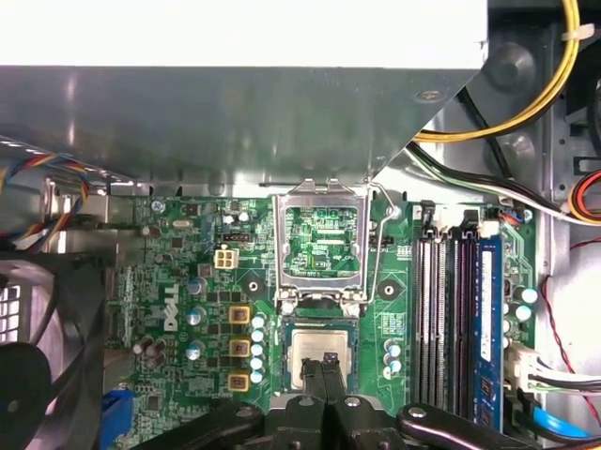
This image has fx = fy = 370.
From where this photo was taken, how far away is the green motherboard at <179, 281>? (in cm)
20.9 cm
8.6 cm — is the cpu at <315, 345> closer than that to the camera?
No
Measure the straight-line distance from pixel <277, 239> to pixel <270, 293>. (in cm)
3.5 cm
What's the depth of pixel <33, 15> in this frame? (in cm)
6.9 cm
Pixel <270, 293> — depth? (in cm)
20.7 cm
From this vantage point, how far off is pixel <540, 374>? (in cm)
17.3 cm
